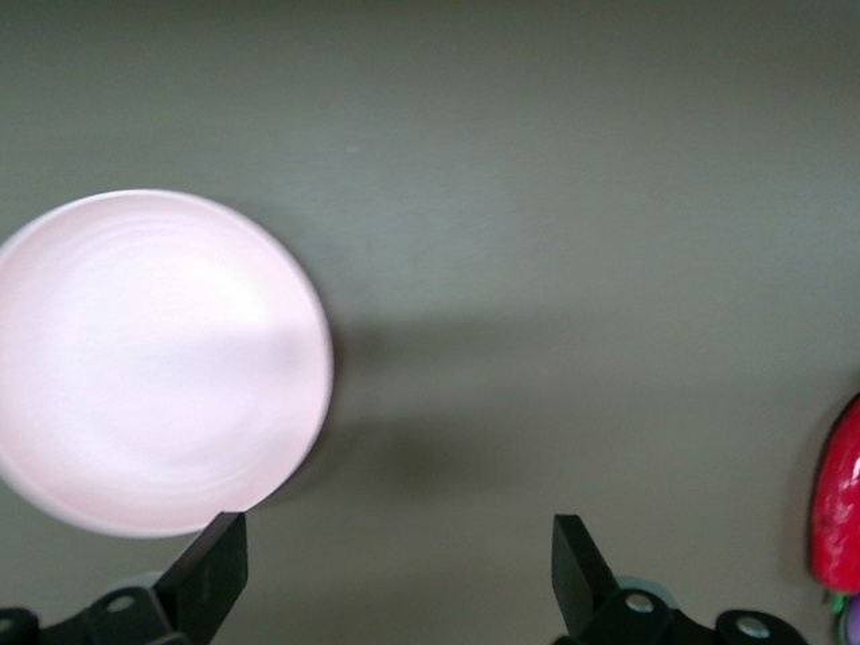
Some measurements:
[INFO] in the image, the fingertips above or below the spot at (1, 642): above
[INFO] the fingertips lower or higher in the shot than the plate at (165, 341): lower
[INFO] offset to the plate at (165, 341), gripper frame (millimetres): 151 to the left / 41 up / 152 forward
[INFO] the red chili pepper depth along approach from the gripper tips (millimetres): 186
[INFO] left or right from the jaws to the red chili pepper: right
